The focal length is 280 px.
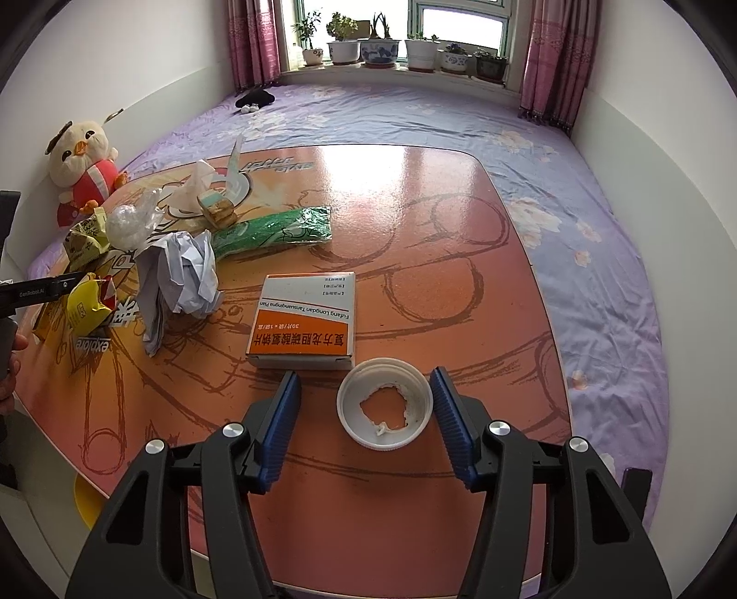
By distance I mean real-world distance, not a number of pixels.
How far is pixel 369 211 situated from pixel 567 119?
60.53 inches

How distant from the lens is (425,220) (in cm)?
20.0

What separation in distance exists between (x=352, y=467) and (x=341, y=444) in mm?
11

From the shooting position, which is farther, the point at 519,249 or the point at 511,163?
the point at 511,163

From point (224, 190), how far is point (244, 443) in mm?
258

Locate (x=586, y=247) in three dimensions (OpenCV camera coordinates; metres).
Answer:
(0.526, -0.136, 0.525)

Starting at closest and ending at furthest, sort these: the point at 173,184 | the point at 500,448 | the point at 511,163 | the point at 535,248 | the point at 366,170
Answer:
the point at 500,448
the point at 366,170
the point at 173,184
the point at 535,248
the point at 511,163

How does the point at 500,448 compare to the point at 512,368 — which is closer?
the point at 500,448

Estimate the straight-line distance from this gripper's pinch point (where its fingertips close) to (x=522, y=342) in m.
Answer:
0.08

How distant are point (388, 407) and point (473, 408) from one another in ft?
0.15

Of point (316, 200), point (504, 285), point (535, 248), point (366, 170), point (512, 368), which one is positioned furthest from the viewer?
point (535, 248)

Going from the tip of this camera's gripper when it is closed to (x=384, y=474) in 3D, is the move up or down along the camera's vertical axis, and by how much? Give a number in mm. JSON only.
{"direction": "down", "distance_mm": 34}

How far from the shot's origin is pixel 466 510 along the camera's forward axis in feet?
0.29

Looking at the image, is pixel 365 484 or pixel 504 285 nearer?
pixel 365 484

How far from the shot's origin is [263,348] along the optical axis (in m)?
0.12

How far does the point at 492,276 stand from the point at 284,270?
130mm

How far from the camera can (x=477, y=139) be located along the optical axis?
91.2 cm

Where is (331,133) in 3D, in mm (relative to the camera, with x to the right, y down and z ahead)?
(-137, -640, 922)

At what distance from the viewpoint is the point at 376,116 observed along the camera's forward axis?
1.02 metres

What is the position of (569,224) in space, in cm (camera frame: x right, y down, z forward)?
(52.6, -20.7, 58.6)

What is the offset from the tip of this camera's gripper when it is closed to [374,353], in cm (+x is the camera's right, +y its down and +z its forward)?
(0.2, -1.2, 0.7)

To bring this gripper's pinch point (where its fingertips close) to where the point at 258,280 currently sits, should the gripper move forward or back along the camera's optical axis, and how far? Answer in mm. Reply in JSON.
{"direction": "forward", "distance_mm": 37}

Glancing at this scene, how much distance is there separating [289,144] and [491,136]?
2.621 ft

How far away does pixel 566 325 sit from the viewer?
414 millimetres

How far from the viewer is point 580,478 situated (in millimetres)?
45

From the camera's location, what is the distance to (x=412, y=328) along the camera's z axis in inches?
5.67

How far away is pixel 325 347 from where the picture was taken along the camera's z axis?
12.0cm
